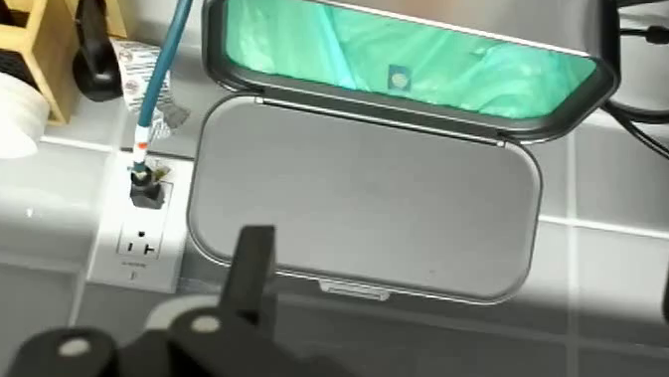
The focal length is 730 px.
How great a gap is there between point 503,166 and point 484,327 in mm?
157

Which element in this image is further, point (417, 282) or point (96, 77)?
point (96, 77)

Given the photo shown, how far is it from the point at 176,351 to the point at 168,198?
475mm

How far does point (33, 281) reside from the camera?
55.6 centimetres

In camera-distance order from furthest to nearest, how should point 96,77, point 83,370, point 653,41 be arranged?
point 653,41, point 96,77, point 83,370

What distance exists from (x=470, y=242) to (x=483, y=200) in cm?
3.0

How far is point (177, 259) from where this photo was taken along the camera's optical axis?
562mm

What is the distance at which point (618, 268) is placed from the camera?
24.44 inches

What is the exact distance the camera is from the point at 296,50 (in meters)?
0.479

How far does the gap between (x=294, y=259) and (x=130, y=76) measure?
0.684 feet

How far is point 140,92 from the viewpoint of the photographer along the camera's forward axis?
561mm

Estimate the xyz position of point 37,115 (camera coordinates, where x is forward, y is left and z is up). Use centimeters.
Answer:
(53.1, 21.7, 5.3)

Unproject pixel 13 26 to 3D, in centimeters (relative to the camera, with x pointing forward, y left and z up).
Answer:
(53.0, 23.4, 11.8)

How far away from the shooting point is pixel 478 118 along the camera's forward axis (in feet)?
1.646

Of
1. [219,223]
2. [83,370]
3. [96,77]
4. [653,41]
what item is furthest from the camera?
[653,41]

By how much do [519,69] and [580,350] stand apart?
0.792 feet

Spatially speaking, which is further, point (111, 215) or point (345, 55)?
point (111, 215)

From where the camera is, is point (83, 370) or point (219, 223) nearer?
point (83, 370)

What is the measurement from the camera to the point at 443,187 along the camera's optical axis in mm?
489

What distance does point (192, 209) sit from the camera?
0.458m

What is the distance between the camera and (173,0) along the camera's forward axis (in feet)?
2.064

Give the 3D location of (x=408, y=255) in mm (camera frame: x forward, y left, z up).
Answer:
(474, -48, -43)

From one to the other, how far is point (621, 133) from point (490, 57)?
224 millimetres
